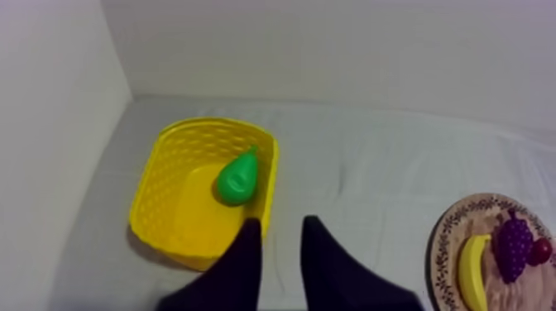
viewer distance to the spot at pixel (437, 229): 50.1cm
shallower of the spot at pixel (504, 164) and the yellow basket at (165, 184): The yellow basket at (165, 184)
how much farther the green pear at (237, 178) is than the spot at pixel (273, 169): 7.0cm
shallower of the spot at pixel (524, 68) and the spot at pixel (112, 281): The spot at pixel (112, 281)
distance from camera to the spot at pixel (531, 197): 54.6cm
the spot at pixel (64, 125) z-depth: 48.1cm
distance between the spot at pixel (504, 164) and the green pear at (237, 178): 59.2cm
